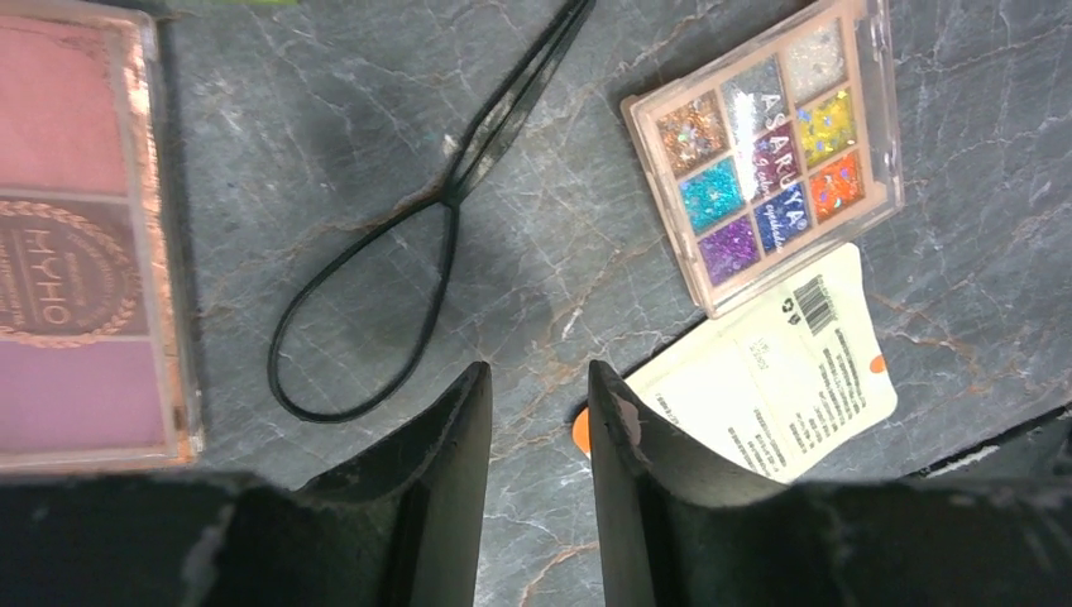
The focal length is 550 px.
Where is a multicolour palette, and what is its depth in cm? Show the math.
Location: (765, 135)
Opposite edges: (661, 213), (892, 95)
Size in the image = sqrt((892 - 661)^2 + (213 - 95)^2) = 259 px
Real size ≈ 7.2 cm
Depth = focal length * real size / size in the image = 550 * 7.2 / 259 = 15.3 cm
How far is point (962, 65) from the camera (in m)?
0.165
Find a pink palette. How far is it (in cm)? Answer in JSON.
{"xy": [99, 392], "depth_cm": 12.7}
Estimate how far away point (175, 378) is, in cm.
12.9
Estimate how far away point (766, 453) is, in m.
0.216
